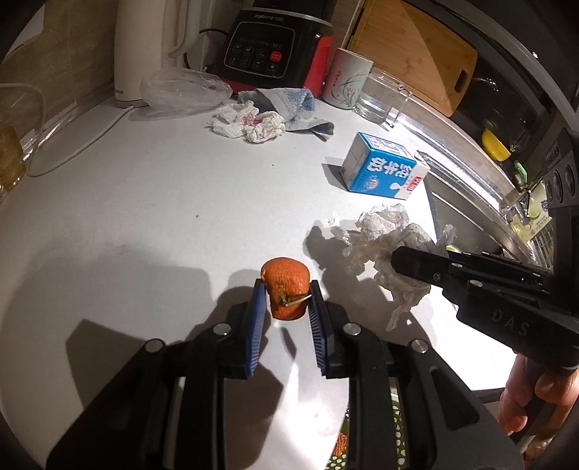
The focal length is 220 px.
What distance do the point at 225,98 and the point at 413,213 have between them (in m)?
0.342

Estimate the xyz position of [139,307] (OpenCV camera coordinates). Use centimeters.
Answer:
(-11.0, 5.4, 13.5)

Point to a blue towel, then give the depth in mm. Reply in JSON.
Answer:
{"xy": [289, 105], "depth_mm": 300}

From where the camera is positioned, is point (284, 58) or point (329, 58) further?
point (329, 58)

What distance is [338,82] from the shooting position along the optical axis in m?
0.389

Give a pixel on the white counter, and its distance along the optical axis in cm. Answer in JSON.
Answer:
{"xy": [163, 216], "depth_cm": 18.4}

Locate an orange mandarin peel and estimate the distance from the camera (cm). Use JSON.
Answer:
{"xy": [285, 285], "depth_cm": 11.1}

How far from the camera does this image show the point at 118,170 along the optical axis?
202 millimetres

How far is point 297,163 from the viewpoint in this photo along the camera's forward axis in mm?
272

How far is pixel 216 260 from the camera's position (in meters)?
0.174

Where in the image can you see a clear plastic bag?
(180, 90)

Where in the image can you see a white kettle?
[141, 47]

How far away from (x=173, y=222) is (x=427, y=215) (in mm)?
333

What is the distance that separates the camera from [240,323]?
3.28 inches

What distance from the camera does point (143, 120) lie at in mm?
268

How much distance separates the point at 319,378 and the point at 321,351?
88mm

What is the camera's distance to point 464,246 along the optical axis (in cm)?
55.6

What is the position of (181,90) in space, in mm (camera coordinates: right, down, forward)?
(-157, -218, 256)

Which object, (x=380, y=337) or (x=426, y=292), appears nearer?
(x=426, y=292)

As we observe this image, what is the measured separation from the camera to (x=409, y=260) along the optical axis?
126 mm

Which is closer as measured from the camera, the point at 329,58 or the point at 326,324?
the point at 326,324

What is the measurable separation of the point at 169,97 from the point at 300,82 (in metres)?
0.216

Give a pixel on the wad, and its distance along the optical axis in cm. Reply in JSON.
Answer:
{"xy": [376, 231], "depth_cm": 15.5}
